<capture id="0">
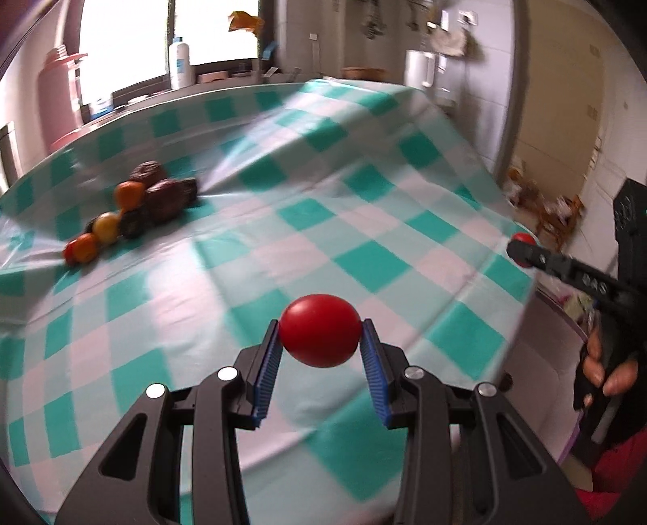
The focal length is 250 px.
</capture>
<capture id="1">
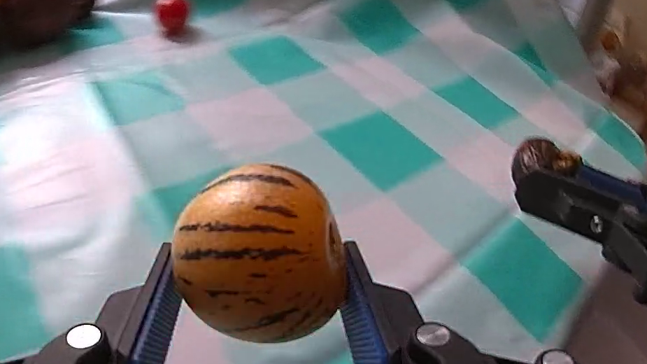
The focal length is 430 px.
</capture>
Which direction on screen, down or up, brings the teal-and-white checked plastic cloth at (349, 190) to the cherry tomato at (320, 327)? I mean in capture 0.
Down.
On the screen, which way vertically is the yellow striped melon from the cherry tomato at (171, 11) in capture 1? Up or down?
Down.
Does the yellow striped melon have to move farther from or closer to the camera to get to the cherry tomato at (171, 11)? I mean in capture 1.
Farther.
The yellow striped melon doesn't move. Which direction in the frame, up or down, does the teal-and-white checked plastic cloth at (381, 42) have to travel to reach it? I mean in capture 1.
Down.
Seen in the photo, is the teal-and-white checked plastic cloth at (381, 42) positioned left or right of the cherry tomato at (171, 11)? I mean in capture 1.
Right.
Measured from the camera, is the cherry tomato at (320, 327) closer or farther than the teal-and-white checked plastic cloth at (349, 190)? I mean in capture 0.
Closer.
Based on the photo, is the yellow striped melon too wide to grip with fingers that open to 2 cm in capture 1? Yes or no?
Yes.
